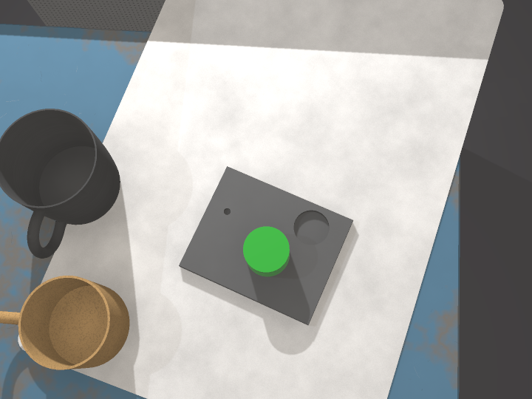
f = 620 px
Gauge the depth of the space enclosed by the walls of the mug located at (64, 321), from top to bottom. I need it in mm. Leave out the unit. 63
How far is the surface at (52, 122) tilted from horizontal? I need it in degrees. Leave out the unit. 89
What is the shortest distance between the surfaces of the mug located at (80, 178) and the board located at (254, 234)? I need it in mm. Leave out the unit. 87
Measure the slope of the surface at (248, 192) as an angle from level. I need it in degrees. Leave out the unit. 0
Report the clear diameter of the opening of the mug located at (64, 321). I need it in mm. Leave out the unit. 74
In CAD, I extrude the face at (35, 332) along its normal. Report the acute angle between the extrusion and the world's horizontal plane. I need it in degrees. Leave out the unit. 0
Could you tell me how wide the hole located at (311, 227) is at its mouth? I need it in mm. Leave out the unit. 34
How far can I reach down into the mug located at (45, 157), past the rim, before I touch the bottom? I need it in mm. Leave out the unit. 87
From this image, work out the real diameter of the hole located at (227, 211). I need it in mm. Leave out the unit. 7
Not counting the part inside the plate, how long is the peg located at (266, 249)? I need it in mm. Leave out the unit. 32
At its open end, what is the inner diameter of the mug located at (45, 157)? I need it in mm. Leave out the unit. 87
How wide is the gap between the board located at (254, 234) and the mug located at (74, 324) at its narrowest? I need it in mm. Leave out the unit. 62
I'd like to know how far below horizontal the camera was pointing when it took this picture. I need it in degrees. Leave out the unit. 76
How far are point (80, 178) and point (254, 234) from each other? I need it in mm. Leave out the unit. 192
